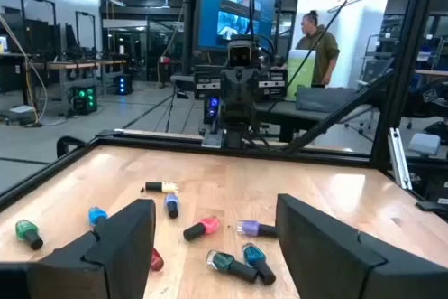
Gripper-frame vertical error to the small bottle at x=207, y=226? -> The gripper's vertical error to the small bottle at x=207, y=226, expressed in its own frame, is 18.5 centimeters down.
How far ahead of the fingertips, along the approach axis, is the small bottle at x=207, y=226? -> The small bottle at x=207, y=226: 26.1 centimeters.
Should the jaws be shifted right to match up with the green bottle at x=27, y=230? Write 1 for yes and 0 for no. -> 0
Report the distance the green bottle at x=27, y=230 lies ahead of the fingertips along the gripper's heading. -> That'd be 22.7 centimeters.
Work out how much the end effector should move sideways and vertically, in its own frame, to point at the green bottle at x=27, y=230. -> Move the gripper 22.2 centimeters to the left and 17.1 centimeters down.
